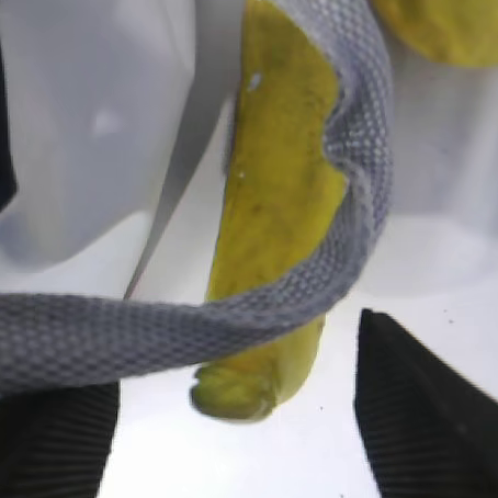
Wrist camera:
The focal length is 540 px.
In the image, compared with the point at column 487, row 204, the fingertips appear lower.
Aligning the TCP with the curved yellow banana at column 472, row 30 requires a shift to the right.
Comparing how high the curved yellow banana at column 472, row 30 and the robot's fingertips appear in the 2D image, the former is higher.
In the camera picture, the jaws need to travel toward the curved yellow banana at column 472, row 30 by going up.
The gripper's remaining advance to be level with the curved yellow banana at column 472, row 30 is 5 cm.
